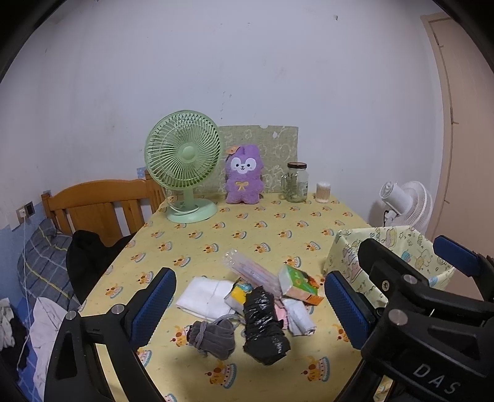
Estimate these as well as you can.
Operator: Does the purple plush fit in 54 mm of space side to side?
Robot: No
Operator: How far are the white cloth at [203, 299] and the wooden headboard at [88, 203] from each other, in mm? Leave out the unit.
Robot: 911
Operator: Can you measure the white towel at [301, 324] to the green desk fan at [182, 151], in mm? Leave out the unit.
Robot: 447
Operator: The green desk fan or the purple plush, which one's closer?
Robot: green desk fan
